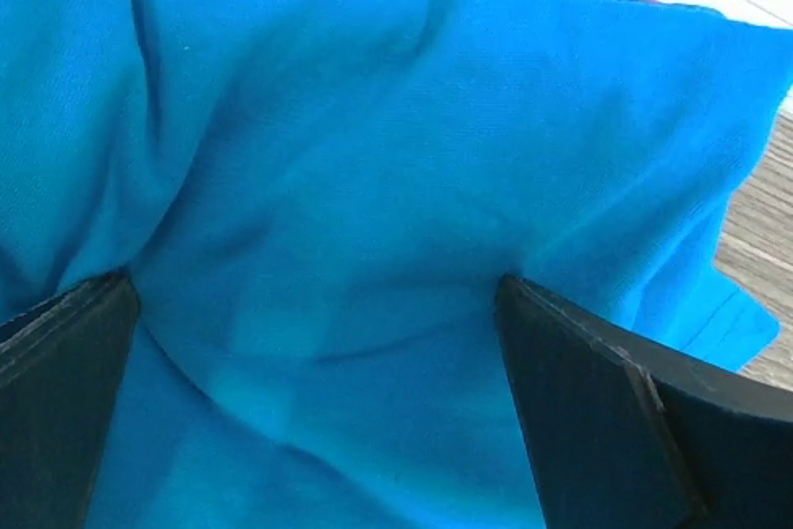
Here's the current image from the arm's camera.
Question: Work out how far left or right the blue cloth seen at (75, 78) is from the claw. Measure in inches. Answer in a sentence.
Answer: Measured left/right from the fingertips, the blue cloth seen at (75, 78) sits 1.7 in left.

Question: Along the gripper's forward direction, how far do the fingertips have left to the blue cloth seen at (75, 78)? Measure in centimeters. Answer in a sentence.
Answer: For the fingertips to be even with the blue cloth seen at (75, 78), the arm must advance 1.5 cm.

